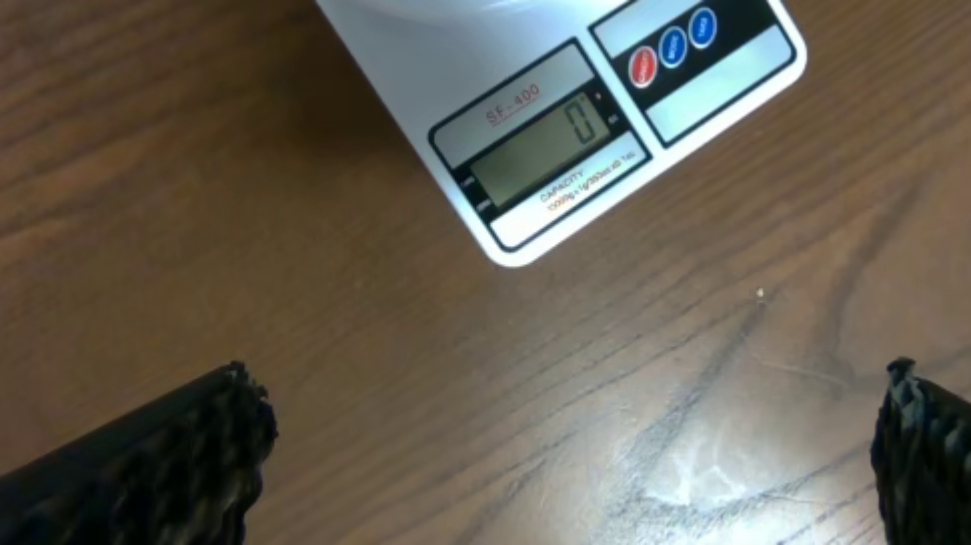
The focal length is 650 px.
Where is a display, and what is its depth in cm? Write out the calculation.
Location: (569, 127)
Endpoints: (485, 187), (596, 112)
Size in the image = sqrt((596 - 485)^2 + (187 - 112)^2) = 134 px
Actual size ≈ 5.1 cm
Depth = focal length * actual size / size in the image = 650 * 5.1 / 134 = 24.7 cm
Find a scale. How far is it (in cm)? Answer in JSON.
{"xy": [547, 1], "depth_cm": 24.7}
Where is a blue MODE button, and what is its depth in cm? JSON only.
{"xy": [703, 25], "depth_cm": 25.5}
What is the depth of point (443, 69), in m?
0.242
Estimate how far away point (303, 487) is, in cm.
24.6
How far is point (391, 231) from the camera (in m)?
0.257
